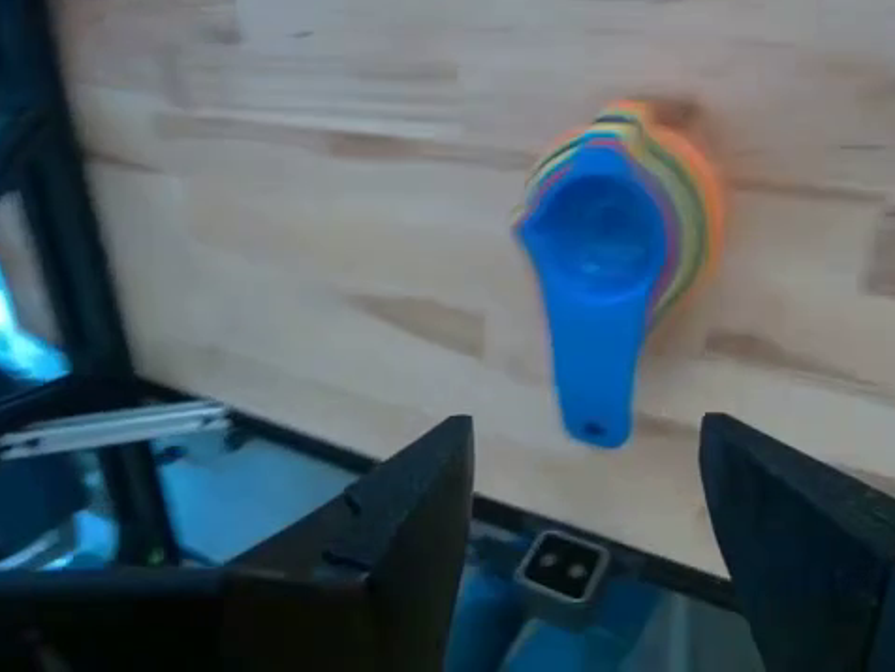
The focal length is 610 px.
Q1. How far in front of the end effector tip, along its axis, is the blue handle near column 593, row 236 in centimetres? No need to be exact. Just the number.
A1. 15

